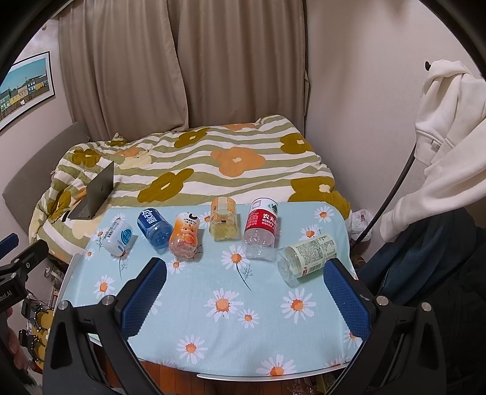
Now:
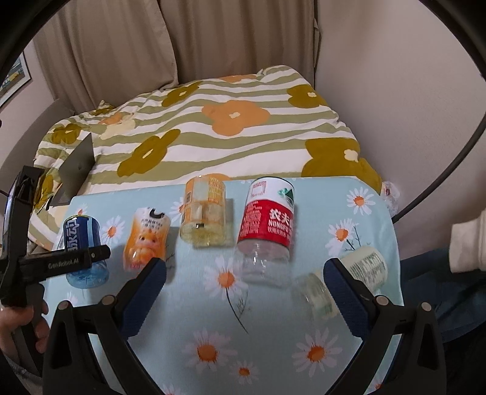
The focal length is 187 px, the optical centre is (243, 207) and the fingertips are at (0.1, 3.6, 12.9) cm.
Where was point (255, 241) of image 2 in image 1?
[254, 228]
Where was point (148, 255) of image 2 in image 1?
[189, 238]
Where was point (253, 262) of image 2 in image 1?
[253, 246]
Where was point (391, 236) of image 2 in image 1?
[344, 233]
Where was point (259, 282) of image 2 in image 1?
[257, 259]
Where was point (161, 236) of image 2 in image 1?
[195, 231]
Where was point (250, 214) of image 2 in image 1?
[252, 217]
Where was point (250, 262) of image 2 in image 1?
[251, 247]
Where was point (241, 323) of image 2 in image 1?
[246, 284]
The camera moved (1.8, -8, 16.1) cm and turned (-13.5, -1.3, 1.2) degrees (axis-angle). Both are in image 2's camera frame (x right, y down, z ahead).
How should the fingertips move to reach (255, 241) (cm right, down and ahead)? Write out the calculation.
In image 1: (254, 228)
Lens distortion: small
Corrected for the turn = (254, 228) rotated by (13.5, 1.3, -1.2) degrees = (258, 183)
Disparity in y = 183 - 241 = -58 px
Pixels from centre = 183 - 207 = -24 px
Depth = (focal length * move down - pixels from centre * move ahead) / disparity = (187 * (-8) - (-24) * 16.1) / (-58) = (-1496 - (-386.4)) / (-58) = -1109.6 / (-58) = 19.1 cm
Right of the camera = (x - centre x) * depth / focal length = (255 - 243) * 19.1 / 187 = 1.2 cm
Down from the camera = (y - centre y) * depth / focal length = (241 - 207) * 19.1 / 187 = 3.5 cm
Offset = (right, down, depth) - fingertips = (1.2, 3.5, 19.1) - (0.1, 3.6, 12.9) = (1.1, -0.1, 6.2) cm
Would the fingertips close on that exact spot? no
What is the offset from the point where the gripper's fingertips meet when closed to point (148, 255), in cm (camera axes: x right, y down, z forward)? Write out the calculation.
In image 1: (189, 238)
Lens distortion: too large to triangulate
Depth by eye ~ 20.1 cm
Right of the camera ~ -11.5 cm
Down from the camera ~ 5.9 cm
Offset = (right, down, depth) - fingertips = (-11.5, 5.9, 20.1) - (0.1, 3.6, 12.9) = (-11.6, 2.3, 7.2) cm
Would the fingertips close on that exact spot? no
